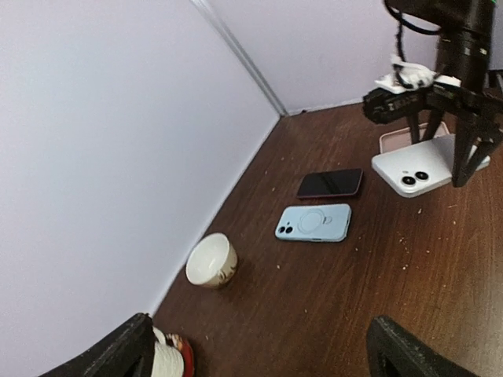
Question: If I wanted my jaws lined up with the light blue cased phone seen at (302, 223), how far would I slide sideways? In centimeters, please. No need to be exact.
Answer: right: 8 cm

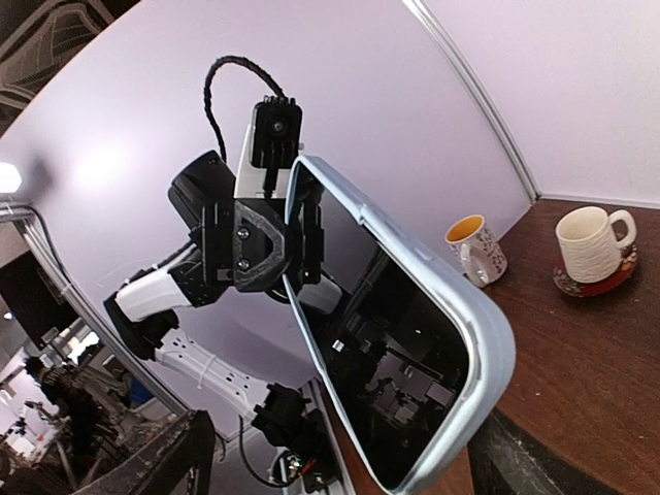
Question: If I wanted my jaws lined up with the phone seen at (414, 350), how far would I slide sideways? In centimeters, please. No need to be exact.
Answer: right: 2 cm

